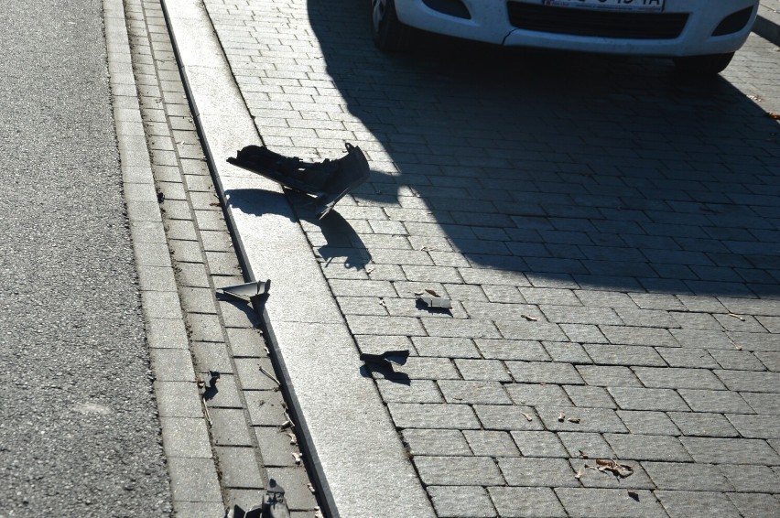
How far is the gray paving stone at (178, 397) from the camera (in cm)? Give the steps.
Opposite edges: (156, 398), (200, 398)
Actual size: about 17.6 cm
Size in pixels = 200 - 156 = 44 px
Focal length: about 1060 px
Depth = focal length * actual size / size in pixels = 1060 * 17.6 / 44 = 424.0 cm
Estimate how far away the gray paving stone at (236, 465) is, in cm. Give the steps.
Opposite edges: (215, 448), (262, 486)
Actual size: about 22.4 cm
Size in pixels = sqrt((262 - 215)^2 + (486 - 448)^2) = 60 px
Depth = focal length * actual size / size in pixels = 1060 * 22.4 / 60 = 395.7 cm
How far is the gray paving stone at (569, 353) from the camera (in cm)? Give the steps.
Opposite edges: (542, 342), (591, 362)
Actual size: about 24.5 cm
Size in pixels = sqrt((591 - 542)^2 + (362 - 342)^2) = 53 px
Depth = focal length * actual size / size in pixels = 1060 * 24.5 / 53 = 490.0 cm
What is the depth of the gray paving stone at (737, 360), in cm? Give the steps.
Opposite edges: (708, 350), (765, 369)
Actual size: about 28.6 cm
Size in pixels = sqrt((765 - 708)^2 + (369 - 350)^2) = 60 px
Depth = focal length * actual size / size in pixels = 1060 * 28.6 / 60 = 505.3 cm
